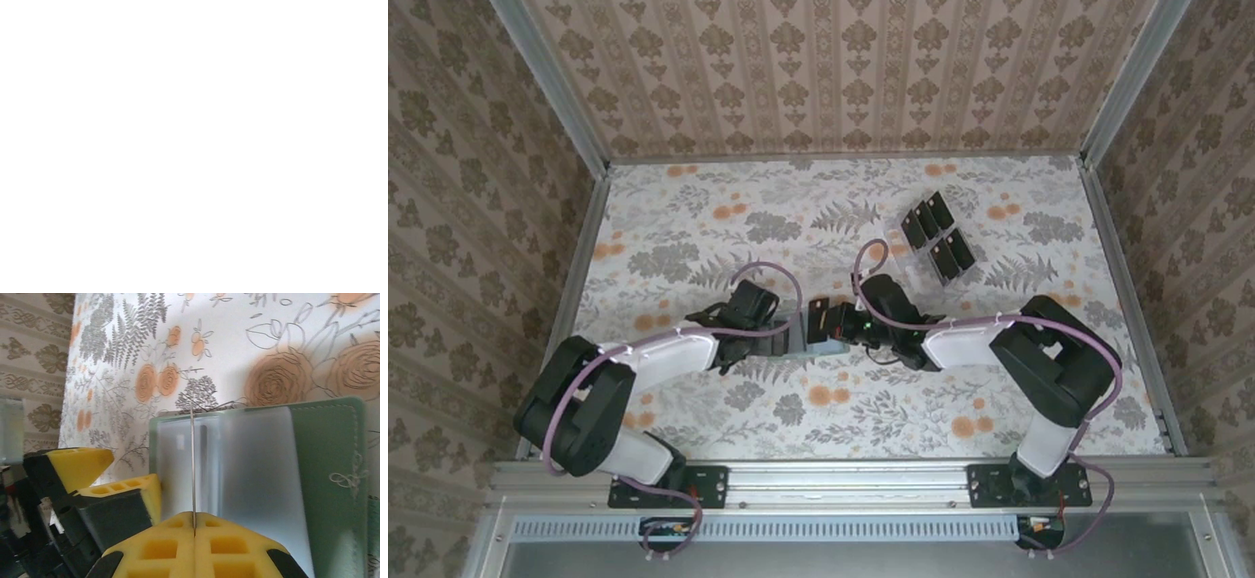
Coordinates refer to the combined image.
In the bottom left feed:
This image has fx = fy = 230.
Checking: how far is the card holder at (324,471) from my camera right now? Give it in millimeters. 107 mm from the camera.
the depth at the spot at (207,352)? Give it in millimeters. 173 mm from the camera.
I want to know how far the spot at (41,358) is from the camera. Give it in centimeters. Somewhere near 53.2 cm.
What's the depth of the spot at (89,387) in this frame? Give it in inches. 14.7 in from the camera.
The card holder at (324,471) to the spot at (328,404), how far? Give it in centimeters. My estimate is 3.2 cm.
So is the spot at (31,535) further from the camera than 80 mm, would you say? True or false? True
